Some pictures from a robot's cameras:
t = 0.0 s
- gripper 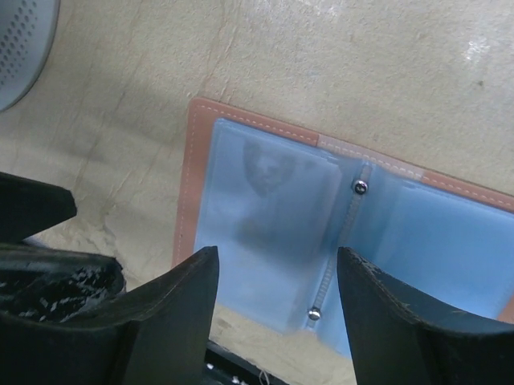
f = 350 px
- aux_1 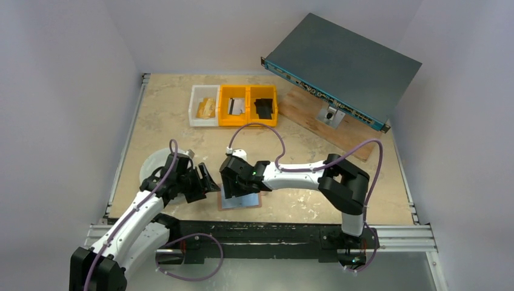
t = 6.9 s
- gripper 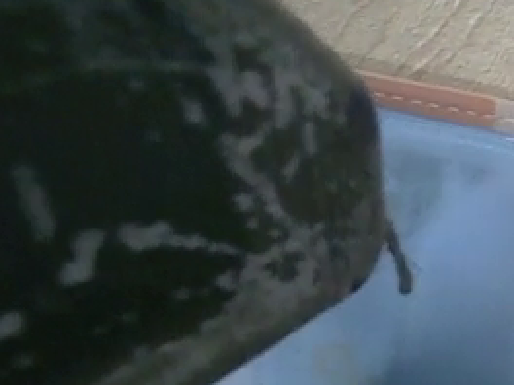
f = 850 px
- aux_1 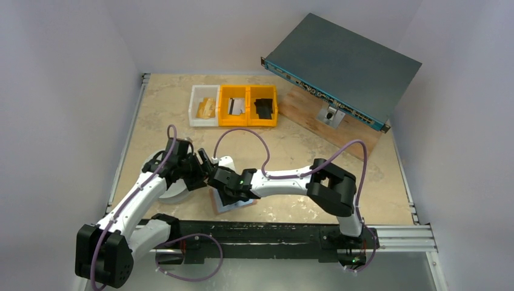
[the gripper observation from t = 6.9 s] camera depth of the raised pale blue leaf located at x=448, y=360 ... 0.139 m
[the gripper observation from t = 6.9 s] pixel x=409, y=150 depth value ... 0.136 m
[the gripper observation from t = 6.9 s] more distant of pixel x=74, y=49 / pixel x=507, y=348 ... pixel x=507, y=348
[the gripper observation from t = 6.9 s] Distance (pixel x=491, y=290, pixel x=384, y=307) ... 0.019 m
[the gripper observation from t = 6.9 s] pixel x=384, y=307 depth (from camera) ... 0.143 m
